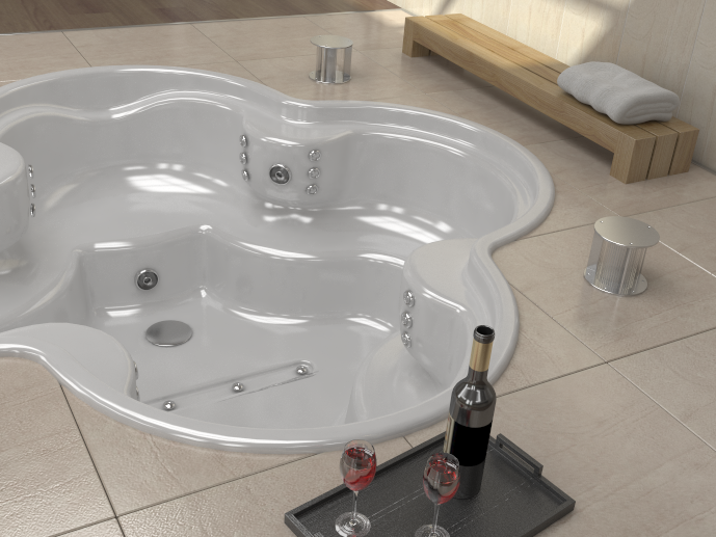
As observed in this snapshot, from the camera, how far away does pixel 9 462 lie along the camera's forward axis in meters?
1.52

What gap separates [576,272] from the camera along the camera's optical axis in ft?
7.16

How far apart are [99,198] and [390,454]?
1.93 m

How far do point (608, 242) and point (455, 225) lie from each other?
38.0 inches

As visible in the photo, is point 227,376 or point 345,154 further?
point 345,154

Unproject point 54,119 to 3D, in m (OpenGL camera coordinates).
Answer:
(-0.98, 0.48, -3.02)

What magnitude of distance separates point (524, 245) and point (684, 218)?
1.72 ft

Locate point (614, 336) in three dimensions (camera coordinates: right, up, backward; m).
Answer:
(0.55, -0.14, -1.95)

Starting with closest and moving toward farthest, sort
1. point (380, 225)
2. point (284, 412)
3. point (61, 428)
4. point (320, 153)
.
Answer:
1. point (61, 428)
2. point (284, 412)
3. point (320, 153)
4. point (380, 225)

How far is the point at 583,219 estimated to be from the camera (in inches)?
95.8

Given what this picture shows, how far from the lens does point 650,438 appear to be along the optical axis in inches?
65.6

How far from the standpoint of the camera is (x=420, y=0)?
404cm

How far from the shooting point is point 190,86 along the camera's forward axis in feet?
10.4

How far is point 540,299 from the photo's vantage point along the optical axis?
6.77 ft

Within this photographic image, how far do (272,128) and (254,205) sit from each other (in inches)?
12.2

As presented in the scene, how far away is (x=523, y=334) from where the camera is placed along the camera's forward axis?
1.94 m

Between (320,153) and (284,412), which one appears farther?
(320,153)

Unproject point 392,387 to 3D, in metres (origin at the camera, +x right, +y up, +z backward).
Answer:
(0.09, -0.31, -2.39)

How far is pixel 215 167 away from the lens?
3246 mm

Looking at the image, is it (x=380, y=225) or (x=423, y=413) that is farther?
(x=380, y=225)

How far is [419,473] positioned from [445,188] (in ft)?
5.23

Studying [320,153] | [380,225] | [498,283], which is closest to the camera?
[498,283]

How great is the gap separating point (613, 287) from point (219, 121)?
1579 millimetres
